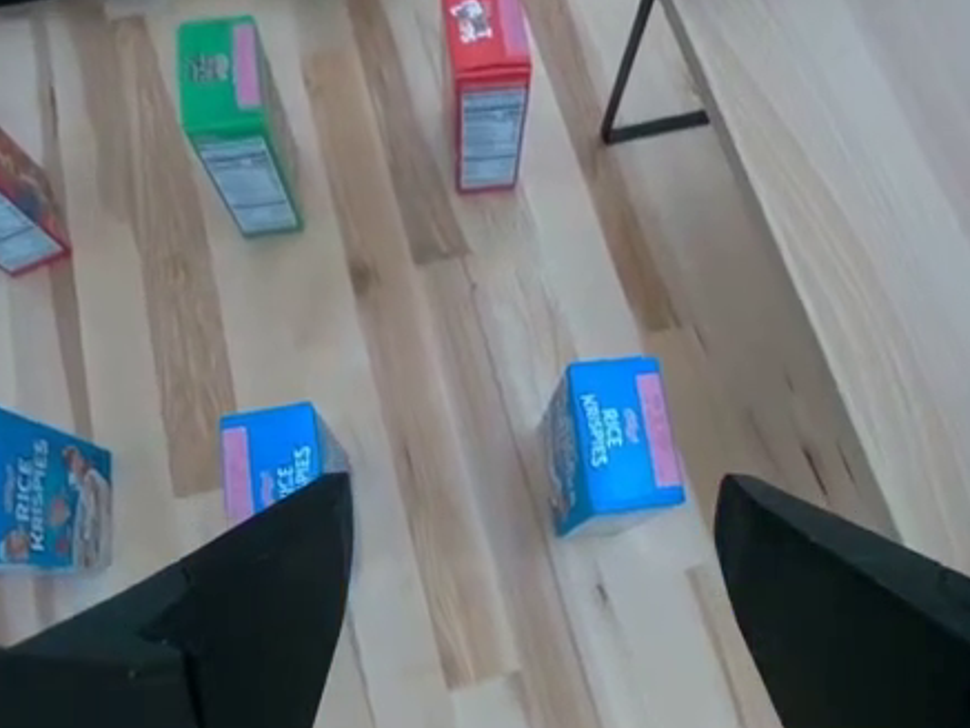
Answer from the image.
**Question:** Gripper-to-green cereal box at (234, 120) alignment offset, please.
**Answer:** 13.7 cm left, 5.3 cm up

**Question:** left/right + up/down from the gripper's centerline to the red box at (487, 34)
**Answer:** 0.4 cm left, 9.7 cm up

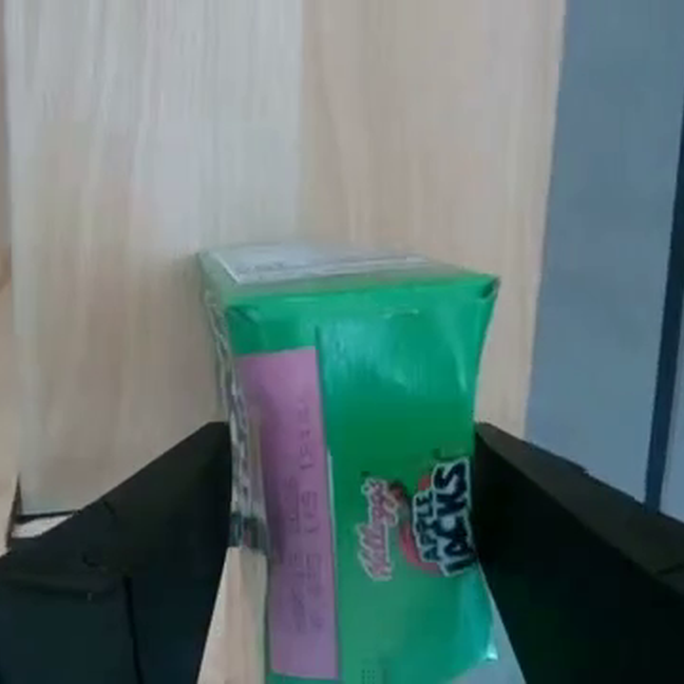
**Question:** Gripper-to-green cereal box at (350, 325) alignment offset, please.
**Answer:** 0.3 cm left, 2.8 cm up

